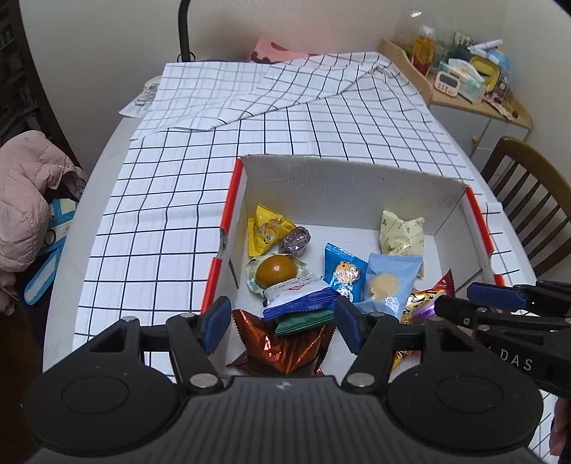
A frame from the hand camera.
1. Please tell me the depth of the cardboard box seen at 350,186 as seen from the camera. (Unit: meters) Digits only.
0.297
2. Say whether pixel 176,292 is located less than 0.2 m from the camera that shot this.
nope
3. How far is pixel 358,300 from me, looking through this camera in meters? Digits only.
0.270
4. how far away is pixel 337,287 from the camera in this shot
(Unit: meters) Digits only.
0.275
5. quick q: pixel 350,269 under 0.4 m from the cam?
yep
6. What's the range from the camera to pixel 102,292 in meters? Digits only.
0.292
